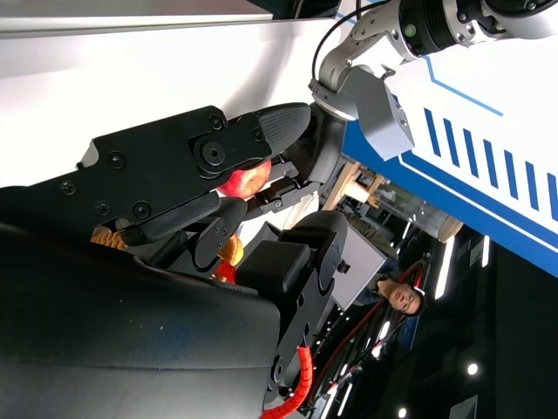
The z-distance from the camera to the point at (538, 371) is 266.8 cm.
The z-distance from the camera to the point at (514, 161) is 99.0 cm.
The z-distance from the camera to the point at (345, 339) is 509.7 cm.
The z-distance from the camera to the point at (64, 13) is 18.7 cm.
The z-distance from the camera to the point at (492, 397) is 285.6 cm.
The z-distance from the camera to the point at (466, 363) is 331.9 cm.
